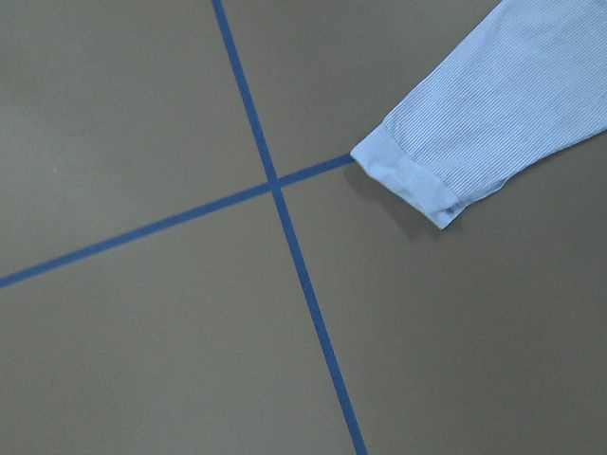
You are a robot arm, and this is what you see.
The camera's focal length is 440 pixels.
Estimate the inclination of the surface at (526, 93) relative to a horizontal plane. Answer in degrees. 2
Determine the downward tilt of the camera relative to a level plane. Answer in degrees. 82
